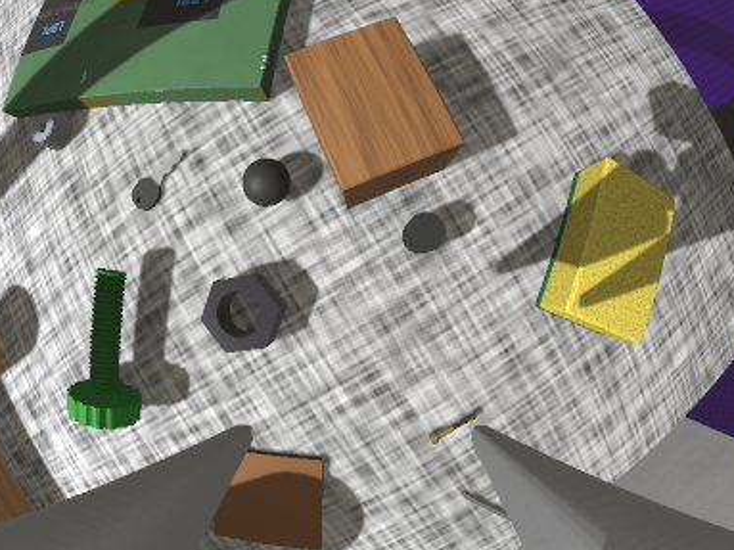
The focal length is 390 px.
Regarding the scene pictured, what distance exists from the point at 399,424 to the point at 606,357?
13.9 cm

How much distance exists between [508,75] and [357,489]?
10.81 inches

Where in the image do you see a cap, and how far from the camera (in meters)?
(424,232), 0.188 meters

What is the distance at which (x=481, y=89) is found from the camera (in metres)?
0.211

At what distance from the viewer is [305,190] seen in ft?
0.690

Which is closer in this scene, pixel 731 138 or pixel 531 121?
pixel 531 121

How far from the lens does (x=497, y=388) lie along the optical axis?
0.212m

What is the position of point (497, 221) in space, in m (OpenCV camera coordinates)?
(0.075, -0.030, 0.211)

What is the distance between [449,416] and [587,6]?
0.312 m

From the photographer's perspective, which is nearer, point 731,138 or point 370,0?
point 370,0

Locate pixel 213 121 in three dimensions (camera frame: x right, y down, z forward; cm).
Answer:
(-9.4, -9.3, 21.0)

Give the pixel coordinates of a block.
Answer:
[374, 110]

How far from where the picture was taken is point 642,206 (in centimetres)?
17.3

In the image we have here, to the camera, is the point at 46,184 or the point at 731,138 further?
the point at 731,138

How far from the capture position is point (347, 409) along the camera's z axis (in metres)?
0.211

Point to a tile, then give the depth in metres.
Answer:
(275, 501), 0.206 metres

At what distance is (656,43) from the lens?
21.2cm

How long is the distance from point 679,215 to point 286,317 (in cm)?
27.8

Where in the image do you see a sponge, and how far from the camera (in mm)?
[608,252], 173 mm

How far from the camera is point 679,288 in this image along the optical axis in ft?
0.698

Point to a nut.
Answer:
[225, 322]

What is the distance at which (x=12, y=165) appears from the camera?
0.683 feet

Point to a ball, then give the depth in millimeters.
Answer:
(267,183), 185 millimeters
